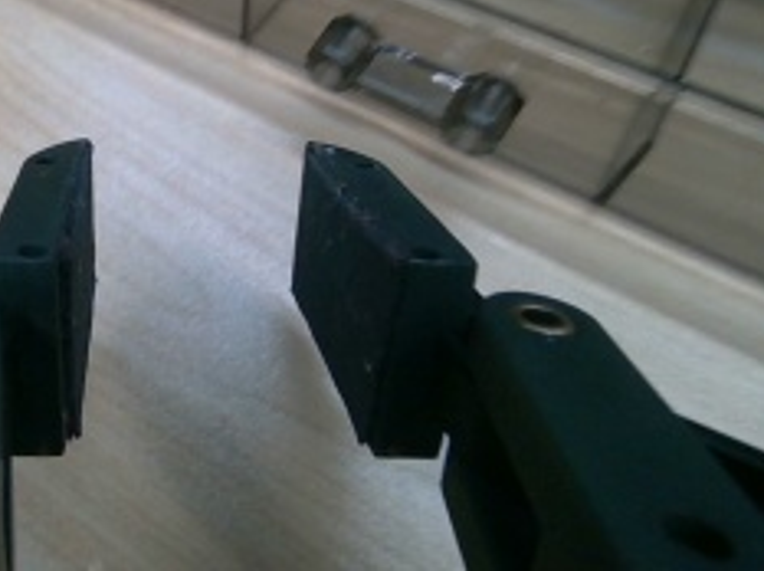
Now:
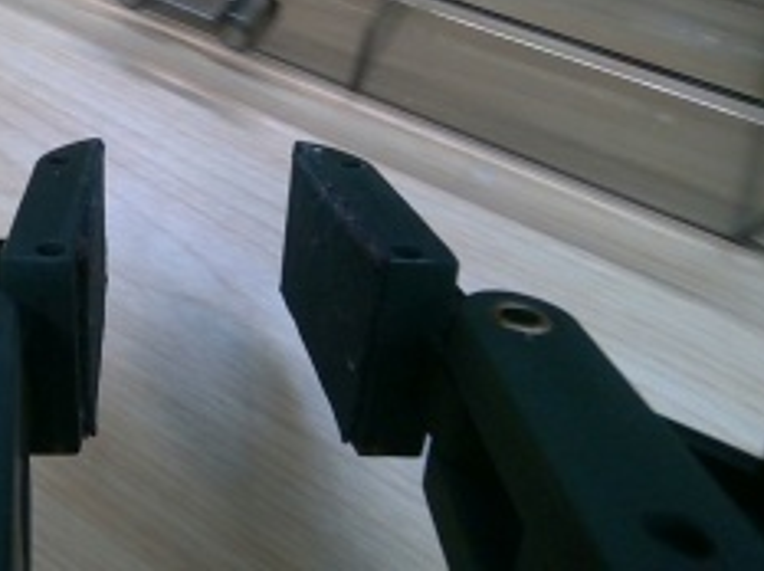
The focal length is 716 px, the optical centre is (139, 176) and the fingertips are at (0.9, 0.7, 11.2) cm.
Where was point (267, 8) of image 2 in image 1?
[511, 106]
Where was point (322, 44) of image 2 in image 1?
[570, 149]
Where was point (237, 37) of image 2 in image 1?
[471, 139]
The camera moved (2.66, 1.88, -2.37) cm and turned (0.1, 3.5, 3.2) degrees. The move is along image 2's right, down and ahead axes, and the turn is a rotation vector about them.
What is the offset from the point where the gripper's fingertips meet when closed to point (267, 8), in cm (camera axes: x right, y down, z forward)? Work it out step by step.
Same point in image 1: (511, 106)
Lens distortion: small
Corrected for the turn = (511, 106) rotated by (-0.1, -3.5, -3.2) degrees = (453, 90)
Disparity in x = 453 - 267 = 186 px
Pixels from centre = 453 - 139 = 314 px
Depth = (focal length · move right - pixels from centre · move ahead) / disparity = (716 · 2.66 - 314 · (-2.37)) / 186 = (1904.56 - (-744.18)) / 186 = 2648.74 / 186 = 14.2 cm
Right of the camera = (x - centre x) · depth / focal length = (267 - 139) · 14.2 / 716 = 2.5 cm
Down from the camera = (y - centre y) · depth / focal length = (8 - 176) · 14.2 / 716 = -3.3 cm
From the fingertips = (right, down, depth) - fingertips = (2.5, -3.3, 14.2) - (0.9, 0.7, 11.2) = (1.6, -4.0, 3.0) cm
Between the fingers? no
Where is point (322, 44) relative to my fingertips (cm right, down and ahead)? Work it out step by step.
Same point in image 1: (570, 149)
Lens distortion: small
Corrected for the turn = (570, 149) rotated by (-0.1, -3.5, -3.2) degrees = (510, 129)
Disparity in x = 510 - 322 = 188 px
Pixels from centre = 510 - 139 = 371 px
Depth = (focal length · move right - pixels from centre · move ahead) / disparity = (716 · 2.66 - 371 · (-2.37)) / 188 = (1904.56 - (-879.27)) / 188 = 2783.83 / 188 = 14.8 cm
Right of the camera = (x - centre x) · depth / focal length = (322 - 139) · 14.8 / 716 = 3.8 cm
Down from the camera = (y - centre y) · depth / focal length = (44 - 176) · 14.8 / 716 = -2.7 cm
From the fingertips = (right, down, depth) - fingertips = (3.8, -2.7, 14.8) - (0.9, 0.7, 11.2) = (2.9, -3.4, 3.6) cm
Between the fingers? no
